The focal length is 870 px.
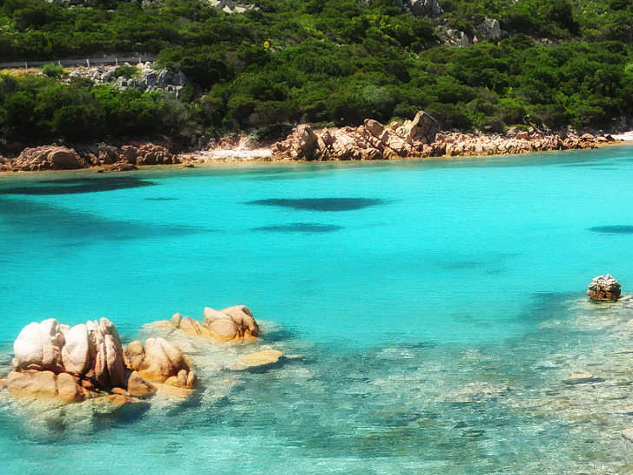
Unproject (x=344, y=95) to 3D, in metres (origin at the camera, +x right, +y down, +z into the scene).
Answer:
(1.59, -7.61, 47.34)

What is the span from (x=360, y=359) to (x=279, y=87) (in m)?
37.2

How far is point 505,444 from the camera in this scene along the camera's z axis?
351 inches

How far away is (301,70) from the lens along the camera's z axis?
50989mm

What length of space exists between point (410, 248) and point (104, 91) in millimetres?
27779

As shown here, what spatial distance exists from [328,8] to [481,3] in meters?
12.7

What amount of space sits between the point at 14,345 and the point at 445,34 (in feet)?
174

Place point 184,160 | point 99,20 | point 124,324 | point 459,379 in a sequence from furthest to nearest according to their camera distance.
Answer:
1. point 99,20
2. point 184,160
3. point 124,324
4. point 459,379

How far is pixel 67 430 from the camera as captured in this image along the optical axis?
34.4 feet

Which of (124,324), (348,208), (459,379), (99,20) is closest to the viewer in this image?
(459,379)

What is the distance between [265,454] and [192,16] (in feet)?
166

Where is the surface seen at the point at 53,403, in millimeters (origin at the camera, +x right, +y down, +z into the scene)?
(-3178, 2053, 11277)

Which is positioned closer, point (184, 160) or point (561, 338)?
point (561, 338)

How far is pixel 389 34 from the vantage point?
58.6 metres

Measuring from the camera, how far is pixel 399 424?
32.2ft

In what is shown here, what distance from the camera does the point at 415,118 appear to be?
45704 millimetres

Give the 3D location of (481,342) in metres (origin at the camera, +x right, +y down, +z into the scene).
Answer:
(2.51, 1.60, 12.98)

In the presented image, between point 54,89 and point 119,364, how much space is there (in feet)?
112

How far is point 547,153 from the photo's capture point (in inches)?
1793

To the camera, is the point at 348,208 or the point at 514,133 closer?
the point at 348,208

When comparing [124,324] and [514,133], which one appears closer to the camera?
[124,324]

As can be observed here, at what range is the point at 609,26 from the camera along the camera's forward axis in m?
66.8

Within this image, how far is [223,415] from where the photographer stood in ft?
34.6
